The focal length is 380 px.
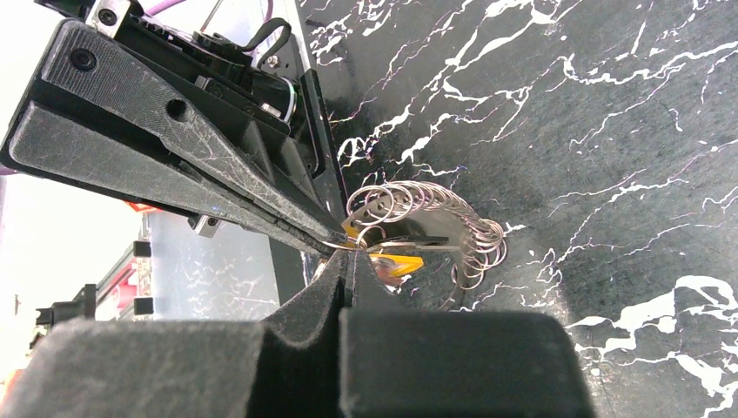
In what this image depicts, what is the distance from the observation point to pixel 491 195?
256 mm

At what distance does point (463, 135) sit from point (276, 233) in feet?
0.58

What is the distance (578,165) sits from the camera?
221 mm

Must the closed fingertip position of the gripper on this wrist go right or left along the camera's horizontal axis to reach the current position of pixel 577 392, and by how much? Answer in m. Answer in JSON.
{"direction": "right", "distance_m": 0.024}

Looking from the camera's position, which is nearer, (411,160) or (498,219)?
(498,219)

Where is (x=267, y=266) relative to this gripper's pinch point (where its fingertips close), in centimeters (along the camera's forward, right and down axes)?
(27.7, -10.7, 4.3)

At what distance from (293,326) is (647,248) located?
0.20 m

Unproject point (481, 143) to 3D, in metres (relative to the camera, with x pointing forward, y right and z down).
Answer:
(0.265, 0.079, -0.049)

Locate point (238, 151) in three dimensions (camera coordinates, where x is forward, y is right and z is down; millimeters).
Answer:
(147, -51, -24)

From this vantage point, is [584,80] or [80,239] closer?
[584,80]

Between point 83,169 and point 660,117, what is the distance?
0.27 meters

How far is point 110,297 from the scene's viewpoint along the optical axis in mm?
786

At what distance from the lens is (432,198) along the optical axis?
0.19 metres

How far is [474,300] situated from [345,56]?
268 millimetres

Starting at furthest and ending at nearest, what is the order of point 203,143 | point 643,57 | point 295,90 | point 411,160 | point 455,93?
point 295,90, point 411,160, point 455,93, point 643,57, point 203,143

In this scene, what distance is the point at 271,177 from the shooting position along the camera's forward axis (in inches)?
6.14

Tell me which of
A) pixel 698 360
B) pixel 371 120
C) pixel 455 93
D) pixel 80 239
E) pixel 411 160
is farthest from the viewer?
pixel 80 239

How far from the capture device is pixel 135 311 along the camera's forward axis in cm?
65.2

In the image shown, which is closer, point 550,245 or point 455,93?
point 550,245

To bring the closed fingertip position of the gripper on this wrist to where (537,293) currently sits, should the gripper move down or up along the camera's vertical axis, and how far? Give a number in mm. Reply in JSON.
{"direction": "down", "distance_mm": 32}

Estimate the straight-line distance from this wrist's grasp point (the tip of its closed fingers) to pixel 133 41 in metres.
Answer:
0.13

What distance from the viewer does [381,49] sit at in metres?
0.34

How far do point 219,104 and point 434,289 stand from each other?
189mm

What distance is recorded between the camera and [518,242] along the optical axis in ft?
0.79

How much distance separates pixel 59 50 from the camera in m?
0.12

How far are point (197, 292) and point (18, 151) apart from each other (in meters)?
0.46

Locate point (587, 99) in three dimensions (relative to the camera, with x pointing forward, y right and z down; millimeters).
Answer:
(222, 129, -67)
